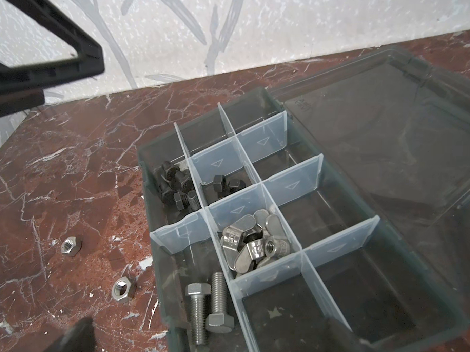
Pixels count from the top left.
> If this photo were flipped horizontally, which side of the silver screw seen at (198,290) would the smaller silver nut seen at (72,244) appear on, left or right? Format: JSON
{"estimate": "right"}
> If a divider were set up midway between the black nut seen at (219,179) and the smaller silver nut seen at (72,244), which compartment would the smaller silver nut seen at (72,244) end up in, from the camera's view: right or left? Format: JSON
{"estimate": "left"}
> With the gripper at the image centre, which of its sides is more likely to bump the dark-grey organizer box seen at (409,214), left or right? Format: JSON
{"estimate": "right"}
